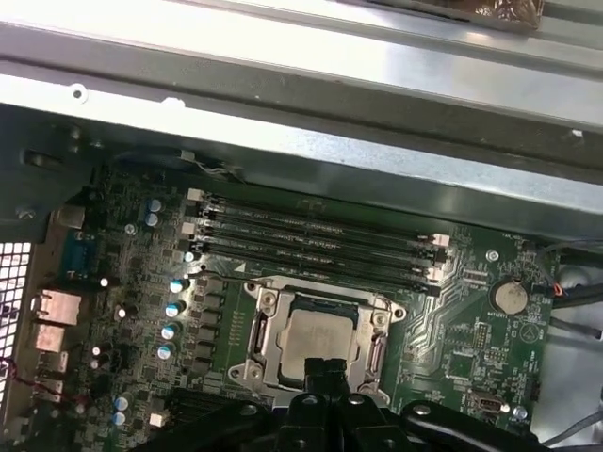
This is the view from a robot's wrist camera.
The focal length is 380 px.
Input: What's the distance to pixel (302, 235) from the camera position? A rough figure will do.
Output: Approximately 23 cm.
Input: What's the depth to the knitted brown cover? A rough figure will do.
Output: I can't find the knitted brown cover in this picture.
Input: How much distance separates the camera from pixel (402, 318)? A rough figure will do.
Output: That's 23 cm.
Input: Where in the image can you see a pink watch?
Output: I can't find the pink watch in this picture.
